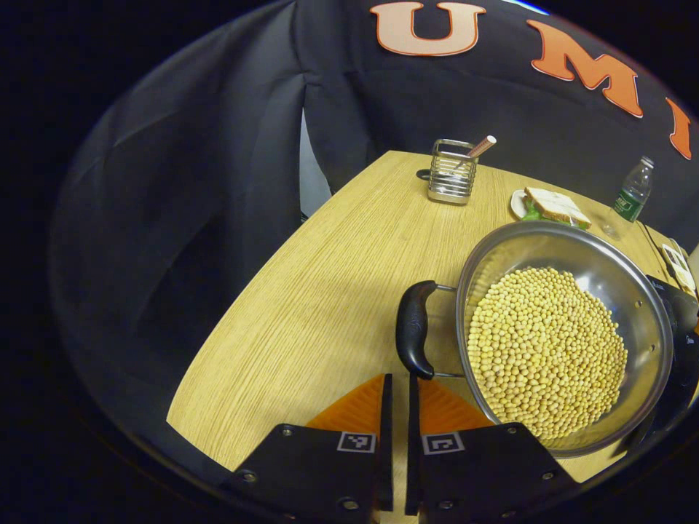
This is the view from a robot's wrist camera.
| distance from camera to pixel 538,284 | 19 centimetres |
| pixel 326,133 distance from lens | 65 centimetres |
| depth of pixel 438,293 | 22 centimetres |
| pixel 253,367 or pixel 460,227 farther away | pixel 460,227 |
| pixel 533,192 depth value | 28 centimetres |
| depth to pixel 319,279 | 25 centimetres |
